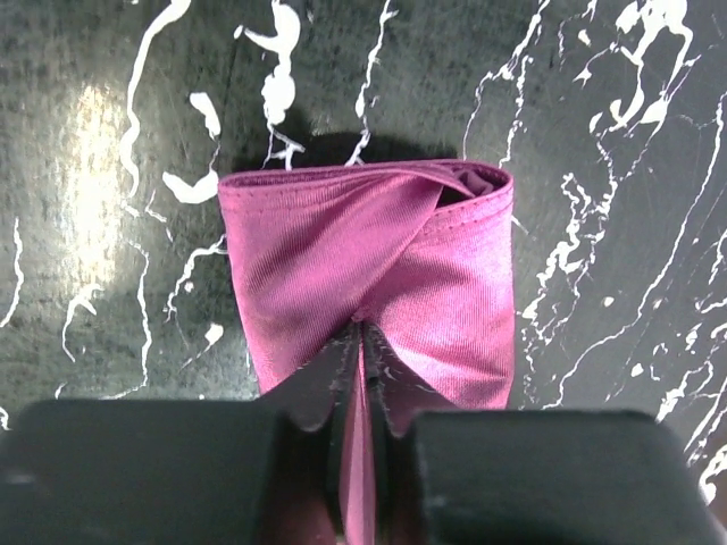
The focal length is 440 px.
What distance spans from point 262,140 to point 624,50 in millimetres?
117

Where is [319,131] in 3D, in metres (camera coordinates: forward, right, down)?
(0.126, -0.013, -0.042)

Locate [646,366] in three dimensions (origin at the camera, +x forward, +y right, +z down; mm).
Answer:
(206, 133, 42)

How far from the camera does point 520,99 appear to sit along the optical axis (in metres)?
0.137

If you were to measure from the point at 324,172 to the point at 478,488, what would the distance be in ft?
0.334

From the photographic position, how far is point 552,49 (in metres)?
0.133

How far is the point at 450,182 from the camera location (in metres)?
0.128

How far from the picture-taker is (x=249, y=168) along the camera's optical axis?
126 millimetres

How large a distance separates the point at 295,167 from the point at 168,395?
8.8cm

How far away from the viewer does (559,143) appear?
0.147 metres

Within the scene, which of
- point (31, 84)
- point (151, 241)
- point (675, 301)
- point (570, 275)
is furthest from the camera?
point (675, 301)

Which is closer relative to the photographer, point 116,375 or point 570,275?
point 116,375

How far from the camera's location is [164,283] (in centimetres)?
13.3

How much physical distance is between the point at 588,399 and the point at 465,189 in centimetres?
13.4

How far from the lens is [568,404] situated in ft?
0.669

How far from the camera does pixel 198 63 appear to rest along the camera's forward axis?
0.368 ft

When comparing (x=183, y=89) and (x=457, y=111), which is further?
(x=457, y=111)

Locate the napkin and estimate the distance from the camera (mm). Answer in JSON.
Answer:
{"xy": [375, 283], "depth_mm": 140}
